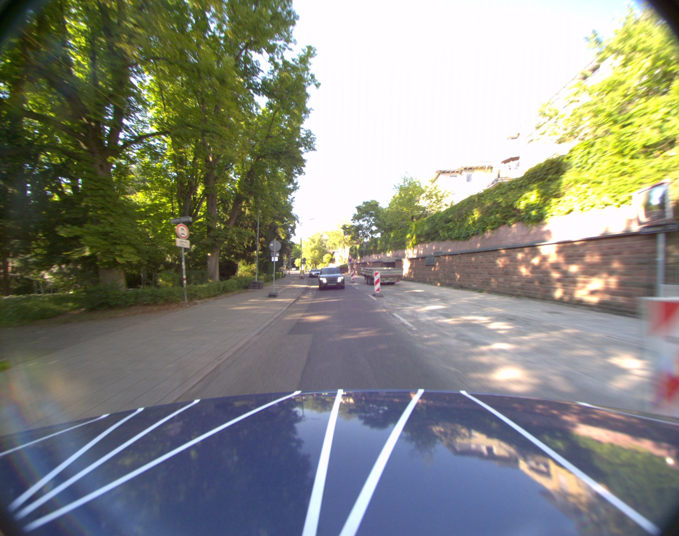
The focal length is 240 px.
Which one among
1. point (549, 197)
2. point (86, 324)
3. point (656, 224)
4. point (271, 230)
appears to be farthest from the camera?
point (271, 230)

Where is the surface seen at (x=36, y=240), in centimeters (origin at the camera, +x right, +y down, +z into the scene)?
(-1398, -139, 1095)

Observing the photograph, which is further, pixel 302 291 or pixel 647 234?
pixel 302 291

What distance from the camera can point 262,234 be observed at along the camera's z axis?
17989mm

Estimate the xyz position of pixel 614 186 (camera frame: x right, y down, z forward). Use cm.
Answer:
(854, -261, 744)

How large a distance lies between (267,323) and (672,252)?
10.6 meters

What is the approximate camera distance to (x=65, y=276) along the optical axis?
982 cm

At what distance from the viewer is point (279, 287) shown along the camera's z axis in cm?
1873

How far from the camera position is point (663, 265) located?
233 inches

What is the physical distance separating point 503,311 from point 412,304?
322 centimetres

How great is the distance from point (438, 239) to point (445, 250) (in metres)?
1.62

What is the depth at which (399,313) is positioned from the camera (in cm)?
835

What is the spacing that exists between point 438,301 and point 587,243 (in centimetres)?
524

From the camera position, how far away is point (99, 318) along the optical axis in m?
8.63

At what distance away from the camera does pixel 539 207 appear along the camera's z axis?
1006 centimetres

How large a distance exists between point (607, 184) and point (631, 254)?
101 inches

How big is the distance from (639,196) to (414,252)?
1783 cm

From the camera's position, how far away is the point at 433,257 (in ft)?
66.0

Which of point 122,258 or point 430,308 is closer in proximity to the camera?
point 430,308

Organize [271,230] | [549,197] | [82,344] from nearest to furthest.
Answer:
[82,344] → [549,197] → [271,230]

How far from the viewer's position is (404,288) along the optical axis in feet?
56.8

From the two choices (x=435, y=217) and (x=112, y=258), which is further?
(x=435, y=217)

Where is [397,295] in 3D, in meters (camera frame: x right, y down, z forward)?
(3.13, 1.40, 13.23)
